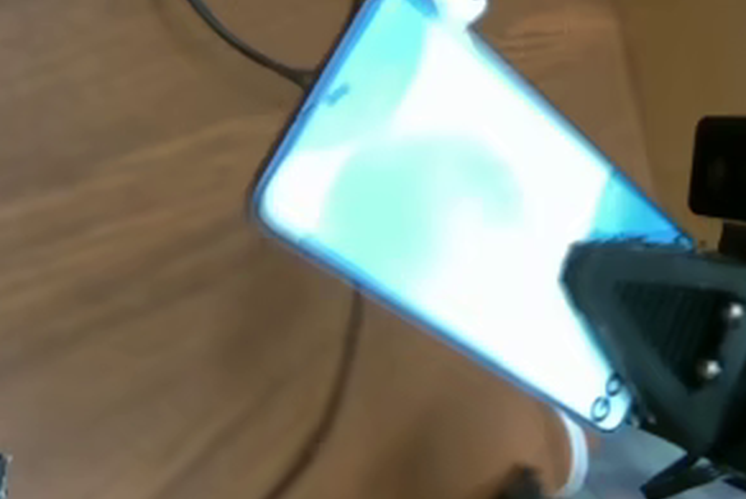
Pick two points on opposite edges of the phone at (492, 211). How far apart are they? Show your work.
Actual span ≈ 7.3 cm
Edge pixels: (424, 324), (554, 110)
Span in the image = sqrt((554 - 424)^2 + (324 - 110)^2) = 250 px
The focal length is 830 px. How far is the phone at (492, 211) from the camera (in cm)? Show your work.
Depth = focal length * actual span / span in the image = 830 * 7.3 / 250 = 24.2 cm
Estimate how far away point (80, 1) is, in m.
0.456
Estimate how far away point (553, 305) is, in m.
0.252
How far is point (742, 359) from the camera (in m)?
0.271
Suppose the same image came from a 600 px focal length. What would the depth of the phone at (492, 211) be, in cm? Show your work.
Depth = focal length * actual span / span in the image = 600 * 7.3 / 250 = 17.5 cm
